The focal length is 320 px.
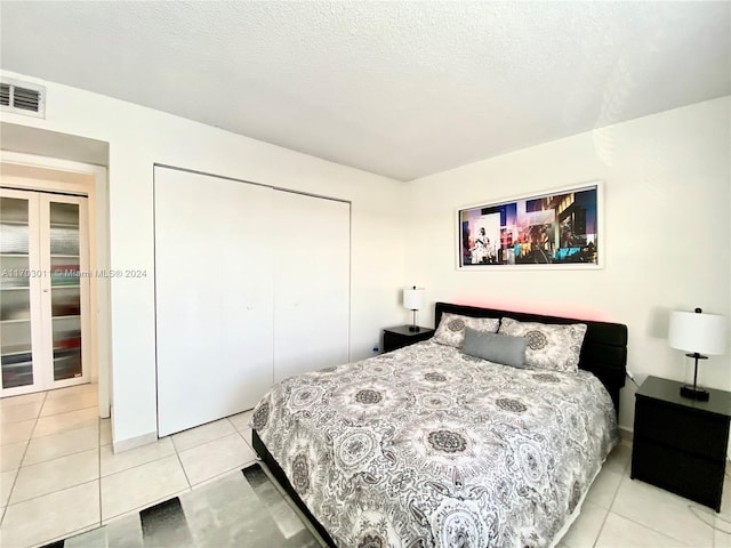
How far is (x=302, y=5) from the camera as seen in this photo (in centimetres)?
143

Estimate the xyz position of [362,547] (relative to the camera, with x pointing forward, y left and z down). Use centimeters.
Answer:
(122, 1, 106)

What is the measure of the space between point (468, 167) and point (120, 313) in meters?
3.55

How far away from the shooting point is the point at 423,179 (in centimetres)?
409

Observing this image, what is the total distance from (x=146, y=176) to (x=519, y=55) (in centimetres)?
264

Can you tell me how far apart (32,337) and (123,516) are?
2794 millimetres

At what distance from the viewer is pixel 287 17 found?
1.51m

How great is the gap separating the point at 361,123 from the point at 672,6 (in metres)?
1.83

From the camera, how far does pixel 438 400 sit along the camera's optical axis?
1884 mm

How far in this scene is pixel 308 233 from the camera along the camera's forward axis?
3365 mm

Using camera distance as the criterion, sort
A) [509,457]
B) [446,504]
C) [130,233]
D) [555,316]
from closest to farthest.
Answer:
[446,504], [509,457], [130,233], [555,316]

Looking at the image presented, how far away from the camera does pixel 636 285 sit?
248cm

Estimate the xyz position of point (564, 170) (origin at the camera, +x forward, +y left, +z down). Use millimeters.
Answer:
(2822, -1785, -926)

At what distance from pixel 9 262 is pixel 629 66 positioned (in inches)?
216

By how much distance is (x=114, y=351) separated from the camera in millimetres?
2324

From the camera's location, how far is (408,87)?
205 centimetres

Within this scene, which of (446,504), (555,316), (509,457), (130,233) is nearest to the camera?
(446,504)

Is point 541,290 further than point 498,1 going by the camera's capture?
Yes

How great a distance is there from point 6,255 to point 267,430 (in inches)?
136

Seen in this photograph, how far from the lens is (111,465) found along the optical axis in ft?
7.16

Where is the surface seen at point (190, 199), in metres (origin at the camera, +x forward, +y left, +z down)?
(2.62, 1.46, -0.62)

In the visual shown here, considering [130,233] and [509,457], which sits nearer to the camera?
[509,457]
